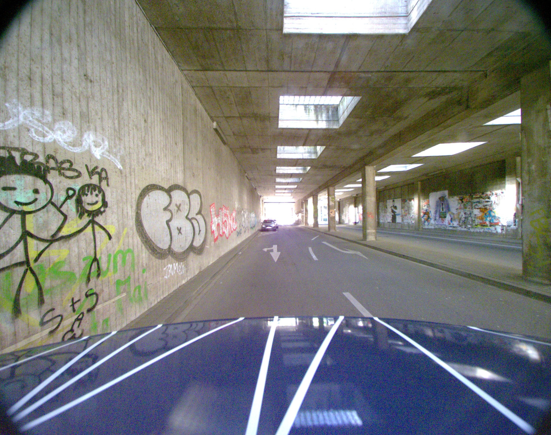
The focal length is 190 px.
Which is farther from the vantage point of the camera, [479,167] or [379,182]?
[379,182]

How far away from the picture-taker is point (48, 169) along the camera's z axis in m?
1.85

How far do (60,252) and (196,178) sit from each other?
3.69 m

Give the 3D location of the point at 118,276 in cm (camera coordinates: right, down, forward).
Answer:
(-214, 77, 261)

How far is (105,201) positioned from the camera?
246 cm

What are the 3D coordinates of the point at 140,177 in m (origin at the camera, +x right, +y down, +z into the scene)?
(-2.19, -0.68, 3.10)

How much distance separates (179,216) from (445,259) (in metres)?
8.14

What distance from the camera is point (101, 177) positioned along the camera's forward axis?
2399 mm

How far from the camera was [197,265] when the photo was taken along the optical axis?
526 cm

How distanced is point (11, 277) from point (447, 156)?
51.8ft

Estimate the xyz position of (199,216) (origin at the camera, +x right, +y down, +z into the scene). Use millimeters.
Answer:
(-2197, -80, 5551)

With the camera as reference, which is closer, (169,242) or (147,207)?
(147,207)

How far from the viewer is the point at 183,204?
15.1 feet

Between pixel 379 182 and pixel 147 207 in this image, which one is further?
pixel 379 182

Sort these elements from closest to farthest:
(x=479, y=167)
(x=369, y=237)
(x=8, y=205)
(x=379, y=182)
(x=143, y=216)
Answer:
(x=8, y=205)
(x=143, y=216)
(x=369, y=237)
(x=479, y=167)
(x=379, y=182)

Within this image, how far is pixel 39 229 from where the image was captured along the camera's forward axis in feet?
5.74

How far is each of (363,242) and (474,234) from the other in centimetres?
885

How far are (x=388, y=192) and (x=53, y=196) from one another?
26.0 m

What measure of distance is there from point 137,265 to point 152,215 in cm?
88

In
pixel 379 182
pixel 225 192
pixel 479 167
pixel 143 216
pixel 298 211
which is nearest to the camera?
pixel 143 216

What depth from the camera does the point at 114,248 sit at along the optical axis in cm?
258

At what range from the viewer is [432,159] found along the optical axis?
37.6 ft

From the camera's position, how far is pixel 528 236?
3777mm
